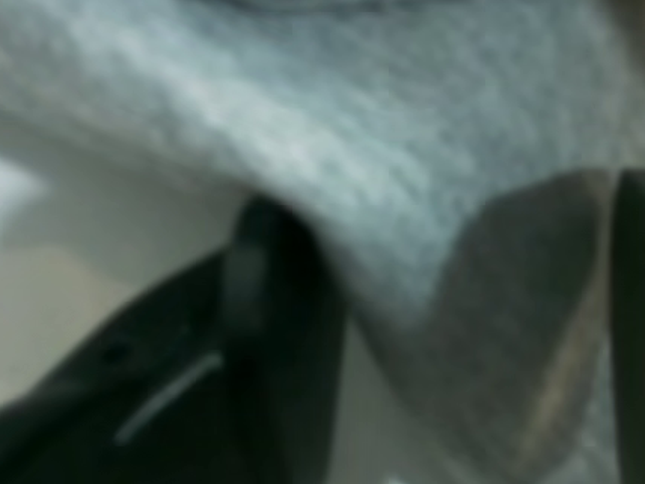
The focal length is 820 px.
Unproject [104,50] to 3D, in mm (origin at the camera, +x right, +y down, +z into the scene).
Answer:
(-22, -20, 94)

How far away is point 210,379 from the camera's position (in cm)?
8.3

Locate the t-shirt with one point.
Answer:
(363, 68)

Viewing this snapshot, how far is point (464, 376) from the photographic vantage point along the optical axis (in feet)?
0.342

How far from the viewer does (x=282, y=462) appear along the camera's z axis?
0.089m

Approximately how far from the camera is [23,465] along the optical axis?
67mm

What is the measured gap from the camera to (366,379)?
0.117 m

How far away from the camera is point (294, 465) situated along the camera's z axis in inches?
3.53

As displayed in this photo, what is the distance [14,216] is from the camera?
0.107 meters

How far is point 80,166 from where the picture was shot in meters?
0.107

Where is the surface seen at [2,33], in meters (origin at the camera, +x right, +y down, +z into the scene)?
(-0.032, -0.021, 0.094)
